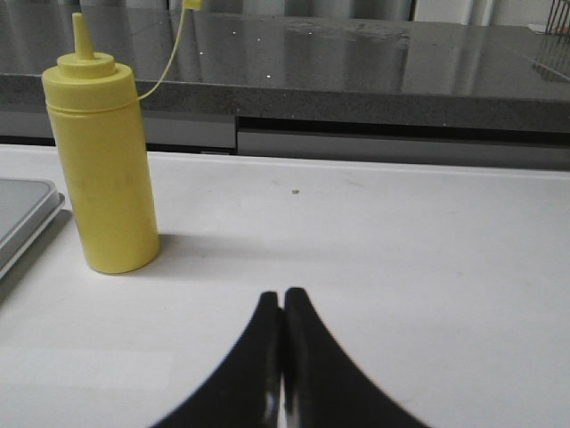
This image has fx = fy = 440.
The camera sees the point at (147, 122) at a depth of 58 cm.
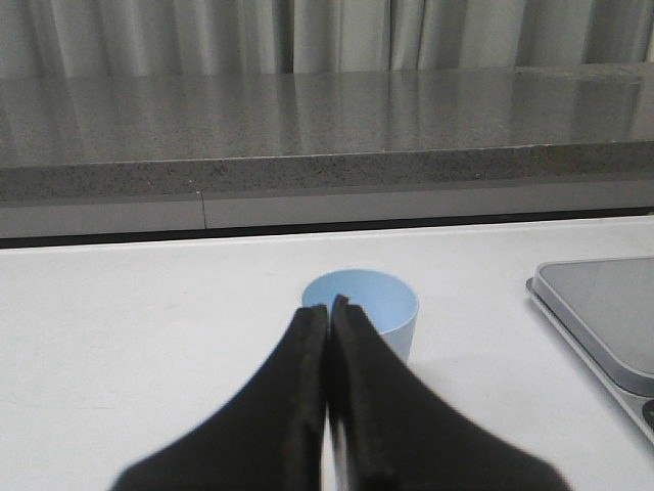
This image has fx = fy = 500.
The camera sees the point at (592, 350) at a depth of 36 cm.
